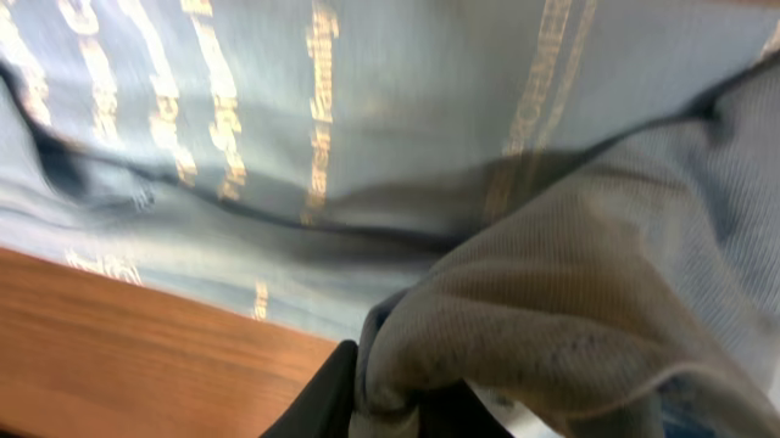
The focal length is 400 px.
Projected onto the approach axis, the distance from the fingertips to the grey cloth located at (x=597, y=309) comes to 0.5 cm.
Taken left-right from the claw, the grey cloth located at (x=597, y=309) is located 5.1 cm right.
